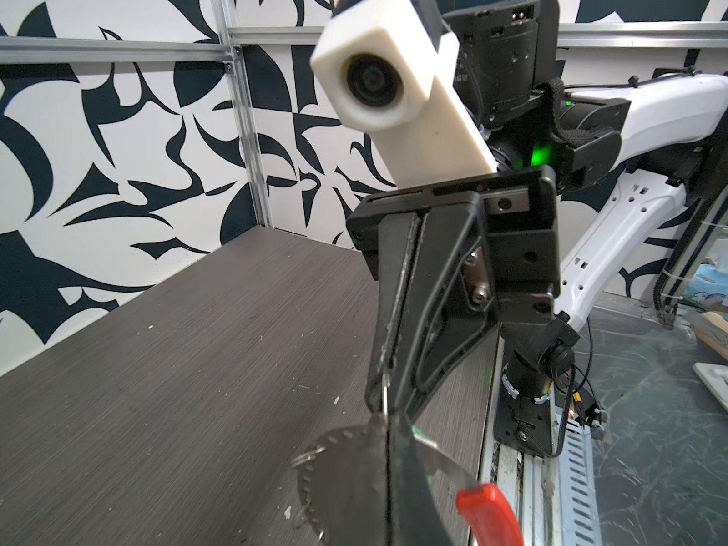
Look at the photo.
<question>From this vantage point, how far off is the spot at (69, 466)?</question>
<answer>~41.1 cm.</answer>
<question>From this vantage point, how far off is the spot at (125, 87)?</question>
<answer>~60.7 cm.</answer>
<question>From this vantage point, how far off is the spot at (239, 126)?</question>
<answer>~84.4 cm.</answer>
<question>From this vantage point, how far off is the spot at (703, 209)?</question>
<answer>~47.7 cm.</answer>
